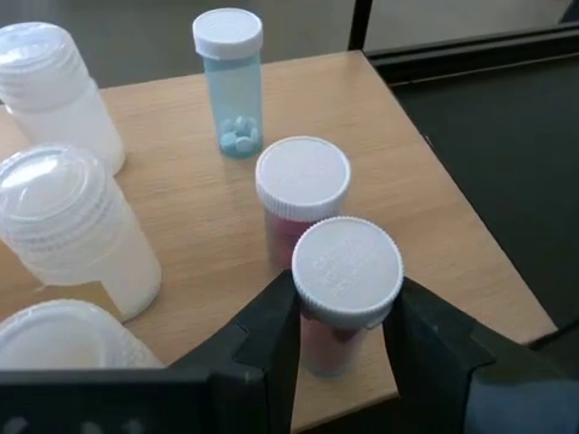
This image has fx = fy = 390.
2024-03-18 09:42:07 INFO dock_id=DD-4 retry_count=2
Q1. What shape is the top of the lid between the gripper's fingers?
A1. Round

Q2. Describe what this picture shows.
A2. A black gripper reaches around a white-capped bottle on a light wooden surface, with other bottles and translucent white containers nearby.

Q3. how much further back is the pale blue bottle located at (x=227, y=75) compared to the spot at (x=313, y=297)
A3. Around 72 millimeters deeper.

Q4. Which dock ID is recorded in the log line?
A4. DD-4

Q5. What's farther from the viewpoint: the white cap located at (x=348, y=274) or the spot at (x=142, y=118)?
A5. It would be the spot at (x=142, y=118).

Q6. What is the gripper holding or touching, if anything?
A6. Its black fingers are around a white-capped bottle with reddish contents.

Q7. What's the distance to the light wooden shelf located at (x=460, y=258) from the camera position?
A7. It's roughly 164 millimeters from the lens.

